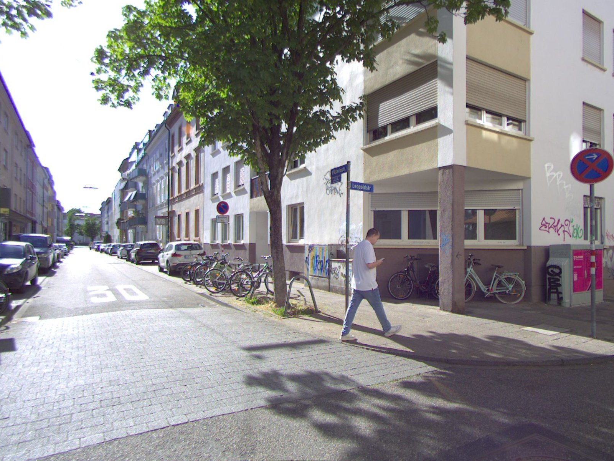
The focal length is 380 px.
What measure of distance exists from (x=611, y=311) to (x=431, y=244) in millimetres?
4066

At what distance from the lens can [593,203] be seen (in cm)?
1184

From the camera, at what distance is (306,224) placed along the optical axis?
1322 cm

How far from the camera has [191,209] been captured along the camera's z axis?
26.4 metres

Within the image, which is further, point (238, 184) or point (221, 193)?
point (221, 193)

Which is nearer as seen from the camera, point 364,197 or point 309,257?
point 364,197

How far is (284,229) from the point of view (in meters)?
14.6

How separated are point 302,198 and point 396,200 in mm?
3863

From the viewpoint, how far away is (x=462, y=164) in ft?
27.7

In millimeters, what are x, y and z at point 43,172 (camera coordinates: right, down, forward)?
(-41830, -8845, 59226)

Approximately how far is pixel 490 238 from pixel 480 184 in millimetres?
1412

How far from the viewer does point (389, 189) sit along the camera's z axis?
10.7m

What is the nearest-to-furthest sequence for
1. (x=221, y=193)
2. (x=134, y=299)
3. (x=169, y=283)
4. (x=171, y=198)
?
(x=134, y=299) → (x=169, y=283) → (x=221, y=193) → (x=171, y=198)

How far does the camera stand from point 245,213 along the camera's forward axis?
17859 millimetres

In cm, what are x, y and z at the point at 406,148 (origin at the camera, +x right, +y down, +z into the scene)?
(240, -192, 926)

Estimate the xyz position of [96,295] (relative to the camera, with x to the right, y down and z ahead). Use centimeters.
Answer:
(-569, 169, 1009)

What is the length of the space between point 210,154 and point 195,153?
3.91 meters

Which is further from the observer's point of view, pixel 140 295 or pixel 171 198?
pixel 171 198

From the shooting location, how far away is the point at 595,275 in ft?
33.7

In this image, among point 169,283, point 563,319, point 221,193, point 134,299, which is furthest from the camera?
point 221,193

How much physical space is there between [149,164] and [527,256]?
40.5m

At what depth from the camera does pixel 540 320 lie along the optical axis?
24.0 ft

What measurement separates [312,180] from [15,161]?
1414 inches
